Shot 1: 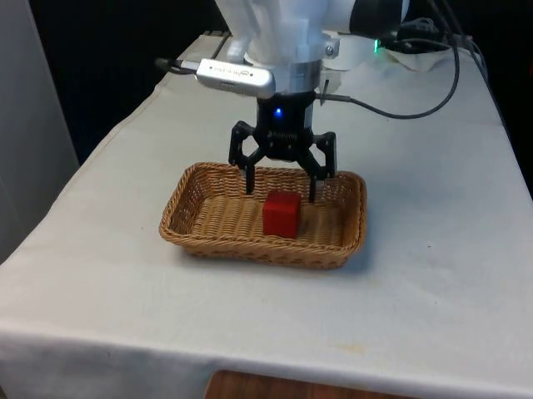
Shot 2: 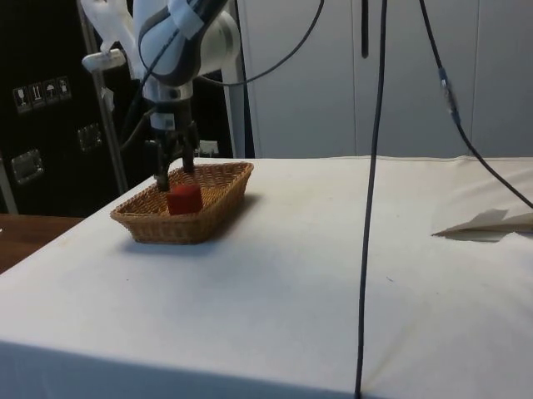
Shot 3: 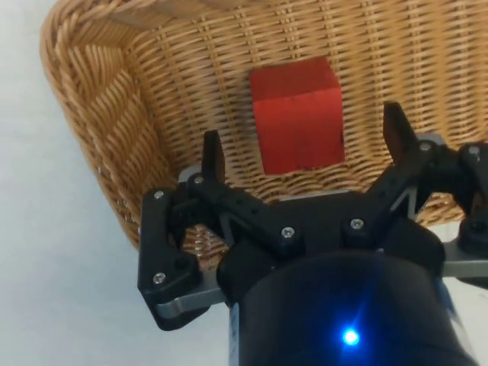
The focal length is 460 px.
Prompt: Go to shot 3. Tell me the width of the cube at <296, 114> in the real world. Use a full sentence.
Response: Side to side, the width of the cube at <296, 114> is about 1.9 in.

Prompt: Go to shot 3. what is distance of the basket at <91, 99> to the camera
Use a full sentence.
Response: The z-distance from the camera to the basket at <91, 99> is 10.3 in.

